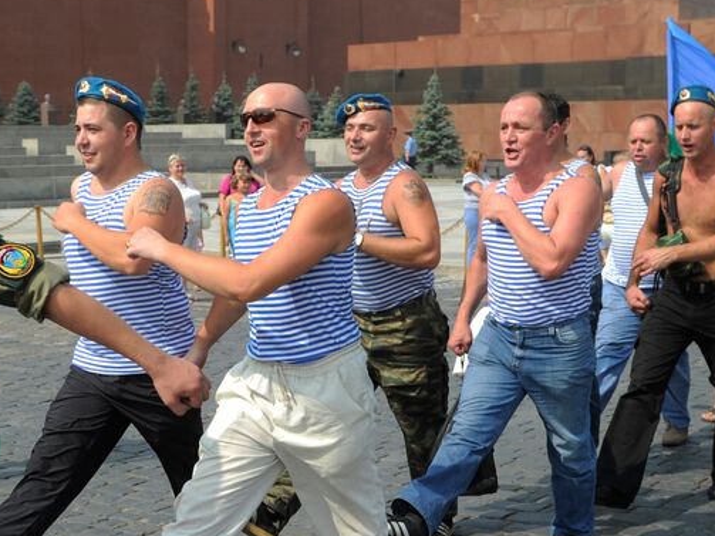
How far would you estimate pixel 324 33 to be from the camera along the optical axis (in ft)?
155

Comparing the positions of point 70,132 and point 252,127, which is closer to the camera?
point 252,127

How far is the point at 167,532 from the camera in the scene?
3690 mm

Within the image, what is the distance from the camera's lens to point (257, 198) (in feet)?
12.9

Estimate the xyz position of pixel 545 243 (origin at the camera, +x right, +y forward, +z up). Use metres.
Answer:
(0.60, 4.65, 0.07)

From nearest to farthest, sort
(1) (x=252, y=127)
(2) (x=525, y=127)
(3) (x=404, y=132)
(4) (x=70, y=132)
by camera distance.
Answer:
(1) (x=252, y=127) → (2) (x=525, y=127) → (4) (x=70, y=132) → (3) (x=404, y=132)

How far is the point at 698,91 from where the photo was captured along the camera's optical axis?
592cm

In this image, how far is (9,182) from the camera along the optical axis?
990 inches

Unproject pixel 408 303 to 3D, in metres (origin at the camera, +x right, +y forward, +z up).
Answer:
(0.18, 5.08, -0.13)

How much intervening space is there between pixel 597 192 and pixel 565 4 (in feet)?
113

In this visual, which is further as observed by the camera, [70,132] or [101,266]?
[70,132]

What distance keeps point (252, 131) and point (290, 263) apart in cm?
43

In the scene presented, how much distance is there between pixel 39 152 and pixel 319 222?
974 inches

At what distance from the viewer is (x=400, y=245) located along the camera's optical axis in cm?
482

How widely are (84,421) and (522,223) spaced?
62.6 inches

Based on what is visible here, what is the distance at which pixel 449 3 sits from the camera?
2055 inches

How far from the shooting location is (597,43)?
3684cm

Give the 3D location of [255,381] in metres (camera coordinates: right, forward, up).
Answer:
(-0.27, 3.74, -0.30)

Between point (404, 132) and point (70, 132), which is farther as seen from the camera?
point (404, 132)

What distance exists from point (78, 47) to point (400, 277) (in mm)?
35772

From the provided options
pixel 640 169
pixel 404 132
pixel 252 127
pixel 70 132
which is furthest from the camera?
pixel 404 132

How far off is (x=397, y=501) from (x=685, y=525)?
1.52 m

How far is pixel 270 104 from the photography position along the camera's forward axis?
375cm
